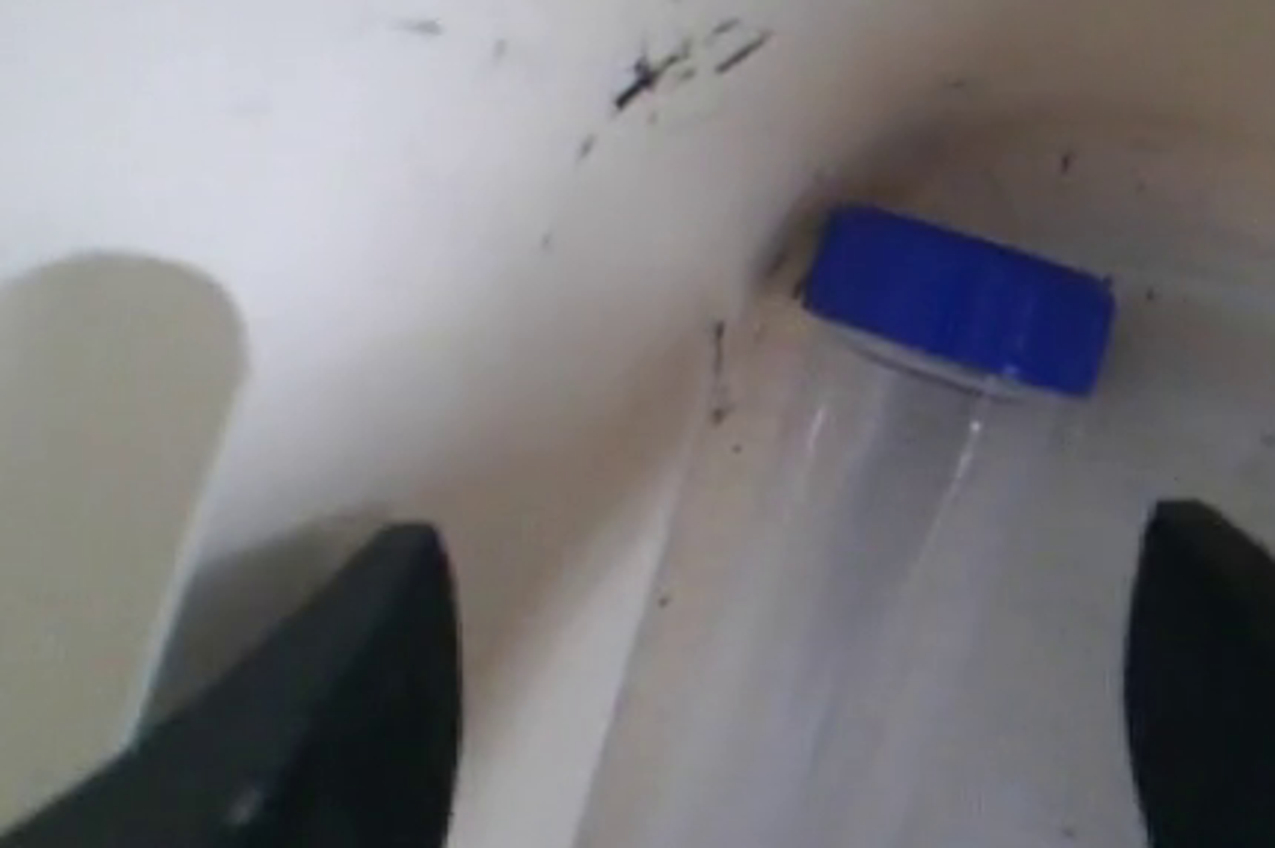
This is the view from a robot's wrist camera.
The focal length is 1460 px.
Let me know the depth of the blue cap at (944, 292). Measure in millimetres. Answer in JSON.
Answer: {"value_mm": 152}
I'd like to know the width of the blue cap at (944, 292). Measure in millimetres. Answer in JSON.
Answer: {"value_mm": 13}
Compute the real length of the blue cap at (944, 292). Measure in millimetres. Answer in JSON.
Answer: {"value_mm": 32}
